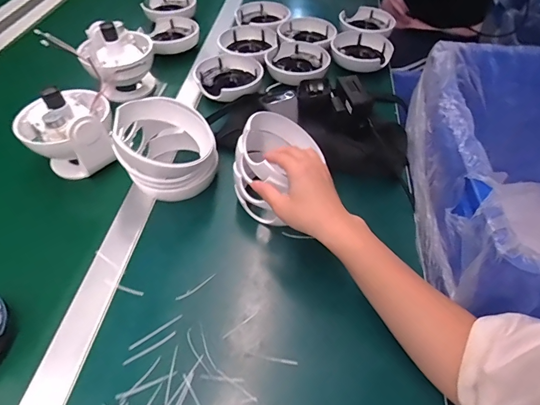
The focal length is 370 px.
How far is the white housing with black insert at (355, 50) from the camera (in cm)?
71.1
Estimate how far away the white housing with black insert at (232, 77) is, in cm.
64.2
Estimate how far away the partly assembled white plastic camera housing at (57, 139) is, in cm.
50.4
